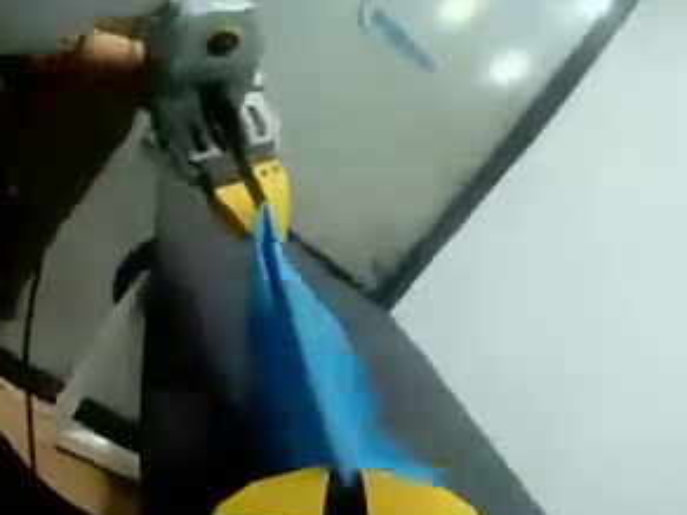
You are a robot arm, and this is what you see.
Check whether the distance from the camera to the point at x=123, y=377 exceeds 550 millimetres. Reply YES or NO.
YES
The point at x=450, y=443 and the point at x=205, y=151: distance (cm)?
About 55.6 centimetres.
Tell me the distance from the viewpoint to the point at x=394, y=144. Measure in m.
1.194 metres from the camera.
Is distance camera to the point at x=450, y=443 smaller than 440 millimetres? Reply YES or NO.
NO
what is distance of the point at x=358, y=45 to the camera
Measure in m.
1.061 metres.
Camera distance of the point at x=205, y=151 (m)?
The depth is 0.313 metres.
